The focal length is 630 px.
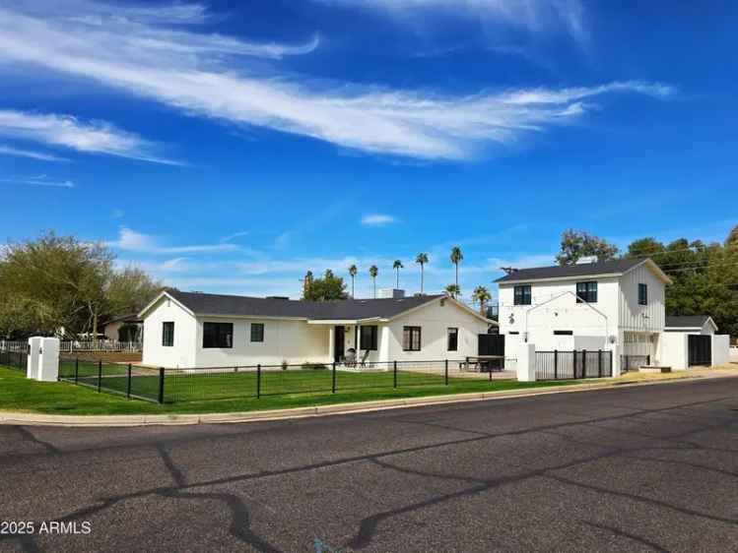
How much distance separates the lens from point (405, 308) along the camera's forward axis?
33.8 m

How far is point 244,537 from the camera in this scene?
556cm

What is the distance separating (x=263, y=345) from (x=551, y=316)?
61.5 feet

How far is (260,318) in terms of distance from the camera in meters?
32.6

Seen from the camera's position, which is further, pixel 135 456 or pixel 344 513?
pixel 135 456

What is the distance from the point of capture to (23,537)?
18.1 feet

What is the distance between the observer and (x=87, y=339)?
165ft

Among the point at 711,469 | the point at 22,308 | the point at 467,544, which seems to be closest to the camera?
the point at 467,544

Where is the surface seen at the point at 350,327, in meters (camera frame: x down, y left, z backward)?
(2.83, 1.04, -34.84)

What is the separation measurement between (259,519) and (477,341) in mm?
32820

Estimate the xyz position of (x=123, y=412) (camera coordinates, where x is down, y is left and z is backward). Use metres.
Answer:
(2.97, 5.34, -13.61)

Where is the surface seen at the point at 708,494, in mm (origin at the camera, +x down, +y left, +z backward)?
(2566, -3995, -7354)

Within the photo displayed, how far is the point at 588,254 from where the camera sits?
76896 mm

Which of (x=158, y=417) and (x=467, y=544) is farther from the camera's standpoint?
(x=158, y=417)

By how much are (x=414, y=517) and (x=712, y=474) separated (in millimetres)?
4690

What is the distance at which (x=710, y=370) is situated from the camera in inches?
1442

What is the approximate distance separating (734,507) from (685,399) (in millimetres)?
12964

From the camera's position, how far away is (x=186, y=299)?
32.0m

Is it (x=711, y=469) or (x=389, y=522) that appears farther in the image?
(x=711, y=469)

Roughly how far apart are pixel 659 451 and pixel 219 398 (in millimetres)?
11008

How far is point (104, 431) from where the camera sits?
11.8 m

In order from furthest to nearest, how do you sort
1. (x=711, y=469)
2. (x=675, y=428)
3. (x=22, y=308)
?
(x=22, y=308) > (x=675, y=428) > (x=711, y=469)

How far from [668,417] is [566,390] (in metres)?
8.61
